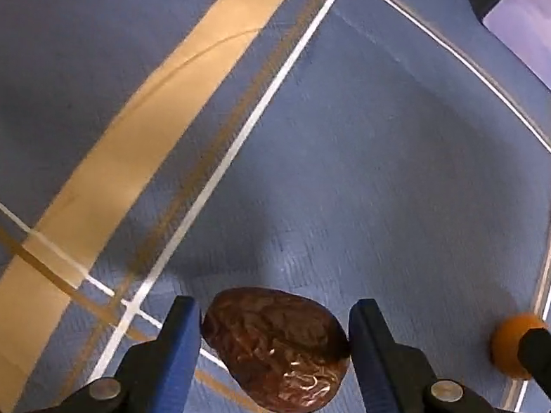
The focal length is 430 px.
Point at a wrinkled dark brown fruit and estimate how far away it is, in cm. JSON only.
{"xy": [280, 344], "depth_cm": 10.7}
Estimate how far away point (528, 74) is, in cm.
28.2
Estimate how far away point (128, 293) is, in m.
0.140
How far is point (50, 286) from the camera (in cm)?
13.1
